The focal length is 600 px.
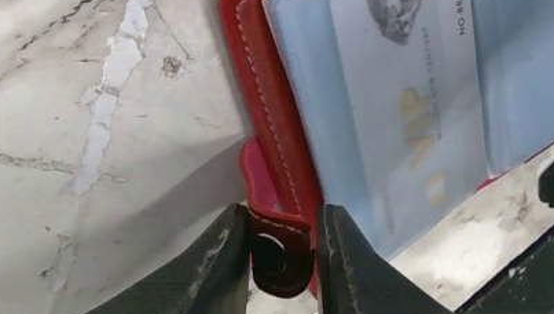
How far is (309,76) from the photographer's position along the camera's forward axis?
0.520ft

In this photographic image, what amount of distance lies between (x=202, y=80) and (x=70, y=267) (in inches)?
2.31

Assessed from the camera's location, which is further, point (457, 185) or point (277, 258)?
point (457, 185)

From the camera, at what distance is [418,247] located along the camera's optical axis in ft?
0.720

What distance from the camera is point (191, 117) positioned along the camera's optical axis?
0.524 ft

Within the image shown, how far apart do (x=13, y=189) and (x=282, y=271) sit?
0.217ft

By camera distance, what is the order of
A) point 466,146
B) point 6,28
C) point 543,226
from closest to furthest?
1. point 6,28
2. point 466,146
3. point 543,226

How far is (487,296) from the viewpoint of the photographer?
0.253 m

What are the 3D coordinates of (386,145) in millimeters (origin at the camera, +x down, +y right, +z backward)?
(-4, 34, -180)

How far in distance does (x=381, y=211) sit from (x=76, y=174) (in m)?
0.091

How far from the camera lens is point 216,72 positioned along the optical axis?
15.9 cm

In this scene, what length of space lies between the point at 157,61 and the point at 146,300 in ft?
0.256

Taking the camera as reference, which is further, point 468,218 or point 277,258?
point 468,218

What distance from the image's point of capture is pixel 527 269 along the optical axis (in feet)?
0.854

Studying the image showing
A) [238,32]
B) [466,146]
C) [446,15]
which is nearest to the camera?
[238,32]

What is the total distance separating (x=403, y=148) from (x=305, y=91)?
43 mm

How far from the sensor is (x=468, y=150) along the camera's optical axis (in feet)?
0.666

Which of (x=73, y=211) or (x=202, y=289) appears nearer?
(x=202, y=289)

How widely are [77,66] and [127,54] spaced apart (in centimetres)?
1.2

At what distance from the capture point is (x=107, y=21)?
5.59 inches

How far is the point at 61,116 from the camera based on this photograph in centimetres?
14.4

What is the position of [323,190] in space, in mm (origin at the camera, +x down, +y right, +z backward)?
(10, 14, -172)

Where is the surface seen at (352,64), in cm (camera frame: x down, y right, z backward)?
(-2.6, 2.1, -16.5)
